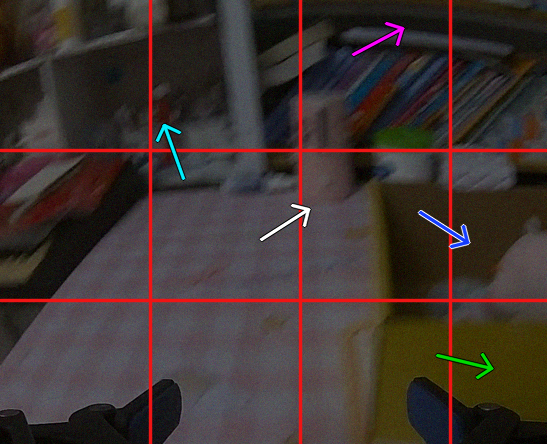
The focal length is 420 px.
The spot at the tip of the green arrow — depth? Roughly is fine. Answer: Depth: 21 centimeters.
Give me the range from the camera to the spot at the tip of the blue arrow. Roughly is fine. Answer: 41 centimeters from the camera.
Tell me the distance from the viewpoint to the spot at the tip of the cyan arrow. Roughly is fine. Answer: 72 centimeters from the camera.
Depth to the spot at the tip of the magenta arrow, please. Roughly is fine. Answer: About 71 centimeters.
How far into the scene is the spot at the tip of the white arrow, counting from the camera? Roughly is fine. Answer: About 64 centimeters from the camera.
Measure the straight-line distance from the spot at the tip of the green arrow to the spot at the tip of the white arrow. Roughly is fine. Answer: Approximately 45 centimeters.
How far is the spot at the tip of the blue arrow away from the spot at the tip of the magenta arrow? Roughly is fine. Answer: My estimate is 50 centimeters.
